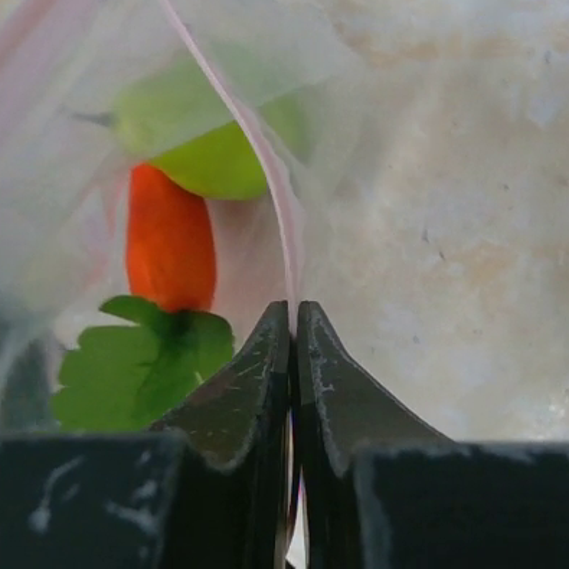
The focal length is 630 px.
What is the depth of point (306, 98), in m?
0.307
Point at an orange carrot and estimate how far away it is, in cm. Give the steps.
Pixel: (170, 244)
Edge pixels: (170, 180), (170, 311)
Size in the image = 311 − 180 = 131 px
Real size ≈ 6.2 cm
Depth = focal length × real size / size in the image = 630 × 6.2 / 131 = 29.8 cm
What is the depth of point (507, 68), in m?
0.258
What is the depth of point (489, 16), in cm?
26.4
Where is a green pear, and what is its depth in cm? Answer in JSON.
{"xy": [216, 162], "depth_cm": 27.3}
